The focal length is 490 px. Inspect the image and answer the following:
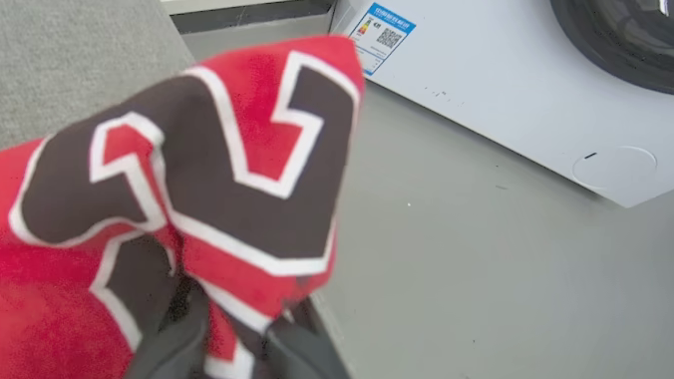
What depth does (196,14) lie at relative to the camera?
0.65 m

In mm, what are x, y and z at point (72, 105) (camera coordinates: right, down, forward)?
(-97, -32, 169)

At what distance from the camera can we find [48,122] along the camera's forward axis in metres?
0.16

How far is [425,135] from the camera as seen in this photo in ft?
2.60

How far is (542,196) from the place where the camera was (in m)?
0.83

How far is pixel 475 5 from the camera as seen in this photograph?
25.33 inches

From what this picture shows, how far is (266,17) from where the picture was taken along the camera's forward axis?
2.414 feet

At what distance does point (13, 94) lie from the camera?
0.16 metres

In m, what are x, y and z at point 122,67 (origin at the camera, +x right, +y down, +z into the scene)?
(-0.086, -0.050, 0.191)

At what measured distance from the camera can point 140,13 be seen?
0.690ft

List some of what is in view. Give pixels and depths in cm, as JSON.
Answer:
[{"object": "washer", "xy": [491, 28], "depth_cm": 66.0}]
